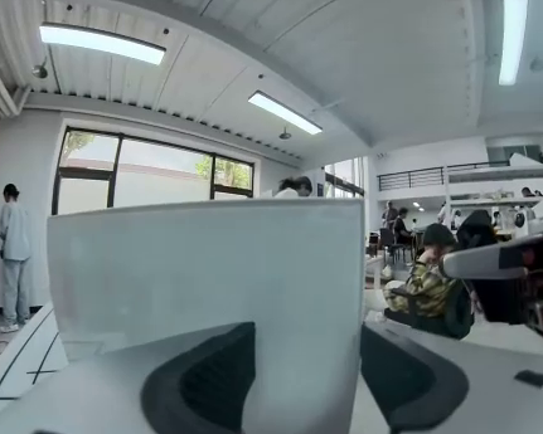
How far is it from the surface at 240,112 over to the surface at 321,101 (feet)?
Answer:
4.1
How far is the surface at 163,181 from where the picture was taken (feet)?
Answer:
9.8
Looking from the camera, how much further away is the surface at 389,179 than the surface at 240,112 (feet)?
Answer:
5.7
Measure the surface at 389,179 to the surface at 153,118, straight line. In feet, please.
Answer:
17.7
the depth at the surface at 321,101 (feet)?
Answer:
7.4
